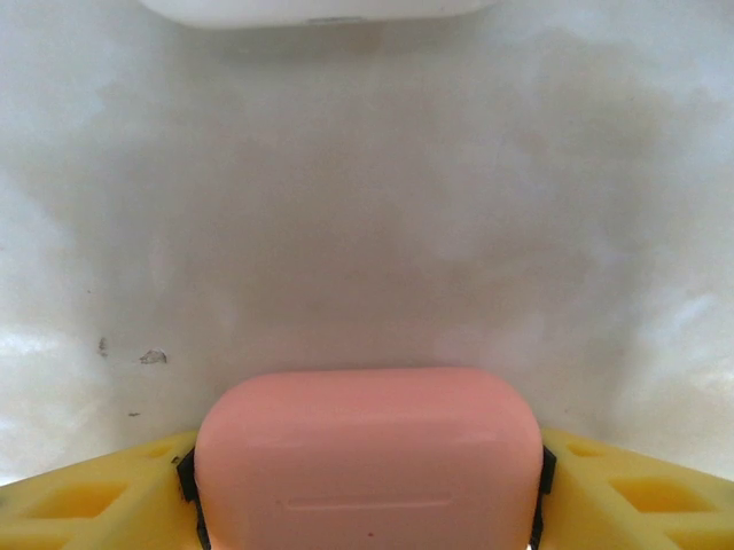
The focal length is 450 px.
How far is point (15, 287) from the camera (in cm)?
8.1
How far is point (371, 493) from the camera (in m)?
0.070
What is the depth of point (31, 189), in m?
0.075
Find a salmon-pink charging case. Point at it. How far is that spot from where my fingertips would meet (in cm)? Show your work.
Where the fingertips would meet: at (370, 450), depth ≈ 9.3 cm
Salmon-pink charging case: at (421, 458), depth ≈ 6.9 cm
Ahead = object depth - fingertip depth = 6.9 - 9.3 = -2.4 cm
Right of the fingertips ≈ 0.8 cm
Down from the fingertips ≈ -0.8 cm
Total distance = sqrt(ahead^2 + right^2 + down^2) = sqrt((-2.4)^2 + 0.8^2 + (-0.8)^2) = 2.7 cm
